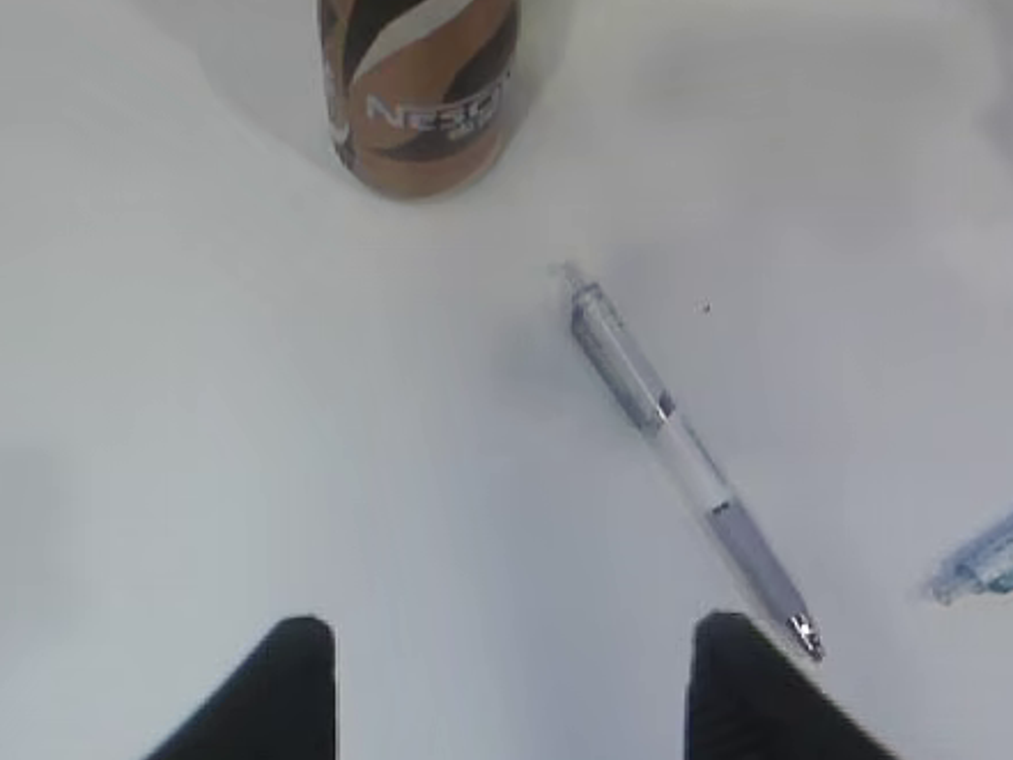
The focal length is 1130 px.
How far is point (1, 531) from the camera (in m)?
0.341
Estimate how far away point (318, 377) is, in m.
0.362
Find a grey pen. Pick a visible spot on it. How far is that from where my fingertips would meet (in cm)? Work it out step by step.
Where the fingertips would meet: at (515, 696), depth ≈ 12.0 cm
Grey pen: at (600, 334), depth ≈ 36.5 cm
Forward = object depth − fingertip depth = 36.5 − 12.0 = 24.5 cm
Right of the fingertips ≈ 3.2 cm
Down from the fingertips ≈ -5.3 cm
Distance = √(forward² + right² + down²) = √(24.5² + 3.2² + (-5.3)²) = 25.3 cm
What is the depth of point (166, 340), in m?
0.361
